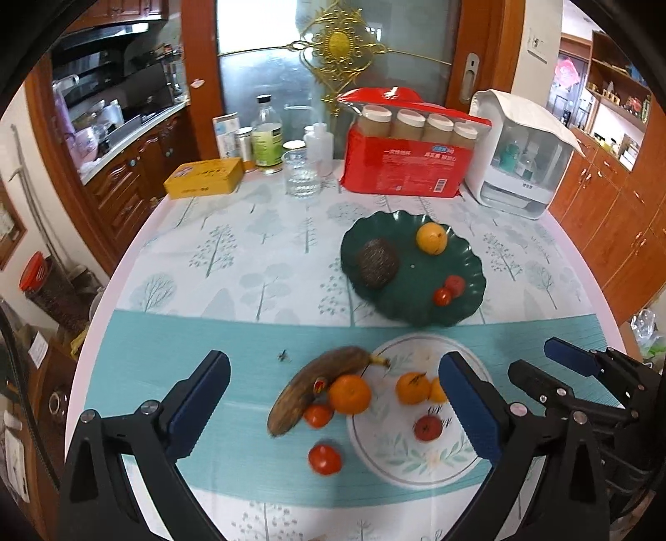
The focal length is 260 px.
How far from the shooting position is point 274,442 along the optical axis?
0.239 m

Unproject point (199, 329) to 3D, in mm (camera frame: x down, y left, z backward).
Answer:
(67, 184, -320)

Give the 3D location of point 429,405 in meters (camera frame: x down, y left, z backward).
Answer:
(0.150, -0.119, -0.271)

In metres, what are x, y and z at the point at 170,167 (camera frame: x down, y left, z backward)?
(-0.835, 1.179, -1.469)

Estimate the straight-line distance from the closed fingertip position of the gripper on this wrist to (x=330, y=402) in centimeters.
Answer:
16.0

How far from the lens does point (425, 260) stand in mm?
409

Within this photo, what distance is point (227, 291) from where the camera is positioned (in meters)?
0.363

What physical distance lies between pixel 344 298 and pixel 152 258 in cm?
36.7

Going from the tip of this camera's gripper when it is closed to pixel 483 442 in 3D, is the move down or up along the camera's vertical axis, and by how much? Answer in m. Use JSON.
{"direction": "down", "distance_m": 0.019}

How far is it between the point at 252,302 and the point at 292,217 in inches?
7.92

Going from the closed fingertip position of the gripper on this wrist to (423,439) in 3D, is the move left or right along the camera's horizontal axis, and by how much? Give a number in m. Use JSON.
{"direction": "right", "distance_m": 0.101}

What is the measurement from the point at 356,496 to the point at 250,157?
27.32 inches

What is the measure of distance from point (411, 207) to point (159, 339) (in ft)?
1.756

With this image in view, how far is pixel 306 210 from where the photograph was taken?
0.492 meters

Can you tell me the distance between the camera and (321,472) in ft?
0.672

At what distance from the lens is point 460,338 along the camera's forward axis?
0.329 meters

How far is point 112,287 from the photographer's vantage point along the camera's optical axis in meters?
0.354

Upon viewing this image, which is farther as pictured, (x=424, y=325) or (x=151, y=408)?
(x=424, y=325)

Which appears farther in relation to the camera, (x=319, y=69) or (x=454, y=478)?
(x=319, y=69)

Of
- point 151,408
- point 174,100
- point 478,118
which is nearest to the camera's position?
point 151,408

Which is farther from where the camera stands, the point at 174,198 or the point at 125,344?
the point at 174,198

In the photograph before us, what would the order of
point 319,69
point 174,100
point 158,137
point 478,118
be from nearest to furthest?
point 478,118 → point 319,69 → point 158,137 → point 174,100

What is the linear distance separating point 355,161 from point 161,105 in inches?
78.42

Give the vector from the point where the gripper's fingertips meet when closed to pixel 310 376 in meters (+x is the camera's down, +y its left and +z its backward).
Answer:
(0.066, 0.022, -0.129)

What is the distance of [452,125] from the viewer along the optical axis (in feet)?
1.315

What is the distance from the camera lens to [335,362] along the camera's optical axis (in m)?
0.272

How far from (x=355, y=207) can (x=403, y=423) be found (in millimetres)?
402
